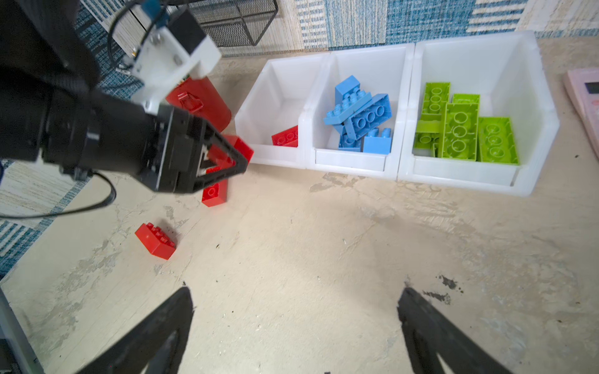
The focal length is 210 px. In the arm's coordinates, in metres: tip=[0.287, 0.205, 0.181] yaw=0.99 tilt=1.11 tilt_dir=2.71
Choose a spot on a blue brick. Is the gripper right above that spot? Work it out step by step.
Blue brick: pixel (377, 144)
Going straight down, the gripper lands at: (340, 328)
Offset right in the image ≈ 0.076 m
Offset up in the image ≈ 0.173 m
Image right, in the arm's axes = (cos(yaw), sin(yaw)) = (cos(0.99), sin(0.99)) = (0.549, 0.836)
Image up, in the arm's axes = (-sin(yaw), cos(yaw)) = (-0.836, 0.549)
Move = offset right * image right + offset up * image up = 0.076 * (0.549, 0.836) + 0.173 * (-0.836, 0.549) = (-0.103, 0.159) m
New position = tip + move = (0.287, 0.205) + (-0.103, 0.159) = (0.184, 0.364) m
Distance to move = sqrt((-0.103)^2 + 0.159^2) = 0.189 m
Lined up (within 0.02 m)? 0.189 >= 0.02, so no
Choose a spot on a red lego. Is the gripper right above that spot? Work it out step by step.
Red lego: pixel (154, 239)
Going straight down, the gripper lands at: (340, 328)
Offset right in the image ≈ -0.261 m
Offset up in the image ≈ 0.111 m
Image right, in the arm's axes = (cos(yaw), sin(yaw)) = (cos(0.99), sin(0.99)) = (0.549, 0.836)
Image up, in the arm's axes = (-sin(yaw), cos(yaw)) = (-0.836, 0.549)
Move = offset right * image right + offset up * image up = -0.261 * (0.549, 0.836) + 0.111 * (-0.836, 0.549) = (-0.236, -0.157) m
New position = tip + move = (0.287, 0.205) + (-0.236, -0.157) = (0.051, 0.048) m
Distance to move = sqrt((-0.236)^2 + (-0.157)^2) = 0.283 m
Lined up (within 0.02 m)? 0.283 >= 0.02, so no
